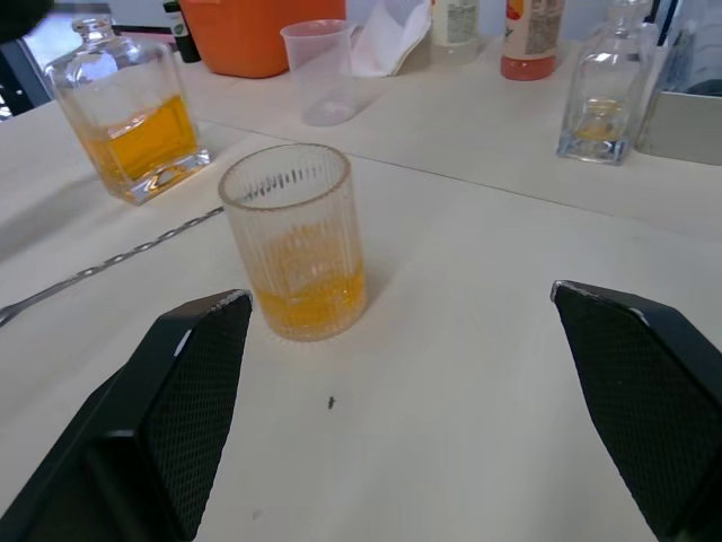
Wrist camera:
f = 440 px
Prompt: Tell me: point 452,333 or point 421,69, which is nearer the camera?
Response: Point 452,333.

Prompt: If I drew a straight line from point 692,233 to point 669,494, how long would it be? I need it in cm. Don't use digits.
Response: Twenty-nine centimetres.

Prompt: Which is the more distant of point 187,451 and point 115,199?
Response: Point 115,199.

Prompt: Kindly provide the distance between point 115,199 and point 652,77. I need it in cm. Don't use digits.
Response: Forty-six centimetres.

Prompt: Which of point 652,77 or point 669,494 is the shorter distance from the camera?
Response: Point 669,494.

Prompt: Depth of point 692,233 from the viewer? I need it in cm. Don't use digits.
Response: Twenty-nine centimetres.

